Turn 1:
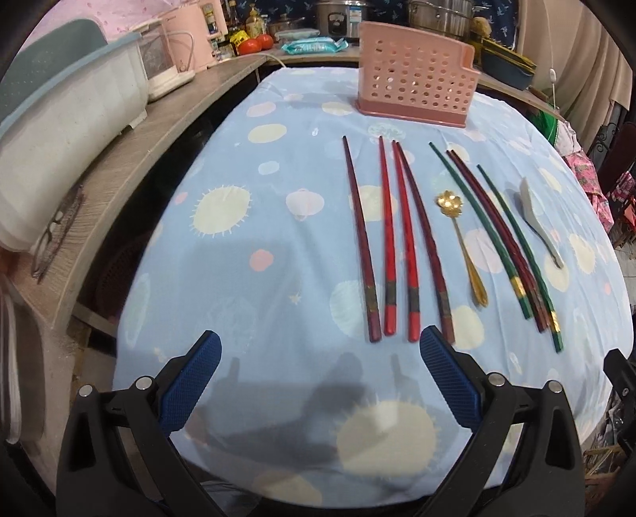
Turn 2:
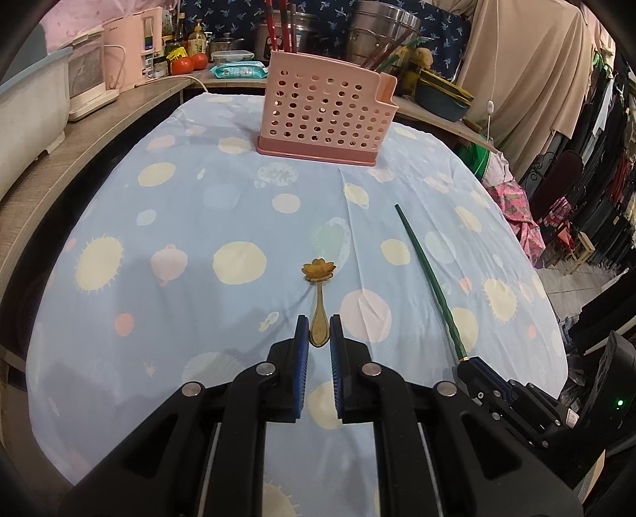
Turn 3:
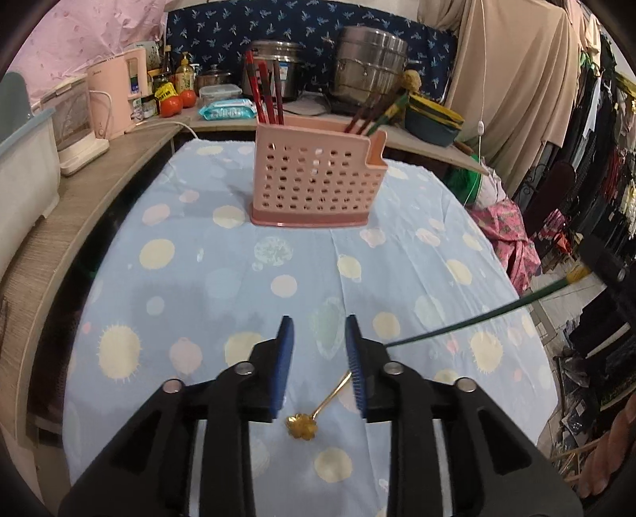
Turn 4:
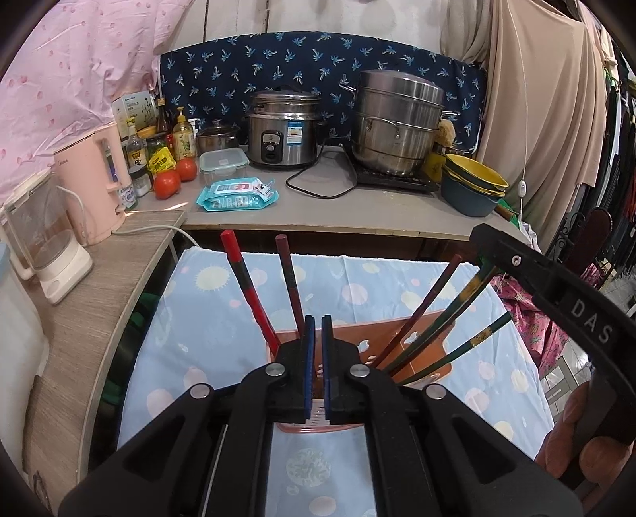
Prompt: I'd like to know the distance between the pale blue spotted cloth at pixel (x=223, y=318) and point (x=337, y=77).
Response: around 93.9cm

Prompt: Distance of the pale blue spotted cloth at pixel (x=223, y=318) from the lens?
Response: around 34.6cm

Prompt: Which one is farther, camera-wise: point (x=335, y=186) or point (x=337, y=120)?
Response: point (x=337, y=120)

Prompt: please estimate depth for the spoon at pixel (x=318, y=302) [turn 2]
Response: around 19.5cm

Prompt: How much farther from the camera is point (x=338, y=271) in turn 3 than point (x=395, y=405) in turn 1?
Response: 17.9cm

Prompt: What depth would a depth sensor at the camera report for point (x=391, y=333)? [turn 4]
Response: around 22.3cm

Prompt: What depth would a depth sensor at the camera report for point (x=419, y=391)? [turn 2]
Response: around 6.6cm

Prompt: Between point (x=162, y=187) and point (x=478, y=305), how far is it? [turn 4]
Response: around 83.6cm

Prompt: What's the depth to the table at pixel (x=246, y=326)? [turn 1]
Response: around 16.3cm

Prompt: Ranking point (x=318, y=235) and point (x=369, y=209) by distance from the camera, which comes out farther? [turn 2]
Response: point (x=369, y=209)

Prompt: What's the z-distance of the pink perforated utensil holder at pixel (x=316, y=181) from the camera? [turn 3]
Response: around 30.4cm

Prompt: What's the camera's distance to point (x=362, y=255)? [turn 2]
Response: around 23.4cm

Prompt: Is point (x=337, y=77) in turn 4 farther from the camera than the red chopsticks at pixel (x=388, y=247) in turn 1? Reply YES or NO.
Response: YES

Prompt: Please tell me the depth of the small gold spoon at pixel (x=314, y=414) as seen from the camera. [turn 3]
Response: around 18.9cm

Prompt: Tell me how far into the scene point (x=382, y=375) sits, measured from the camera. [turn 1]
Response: around 14.1cm

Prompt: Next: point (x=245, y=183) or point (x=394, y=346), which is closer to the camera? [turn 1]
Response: point (x=394, y=346)

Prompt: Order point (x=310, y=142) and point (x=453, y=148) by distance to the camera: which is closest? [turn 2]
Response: point (x=310, y=142)

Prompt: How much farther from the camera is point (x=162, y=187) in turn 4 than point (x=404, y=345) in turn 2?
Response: 38.0cm

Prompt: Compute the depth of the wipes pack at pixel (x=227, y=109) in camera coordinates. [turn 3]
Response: around 58.4cm

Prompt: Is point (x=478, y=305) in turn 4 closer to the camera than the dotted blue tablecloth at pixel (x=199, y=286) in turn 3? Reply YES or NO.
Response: NO

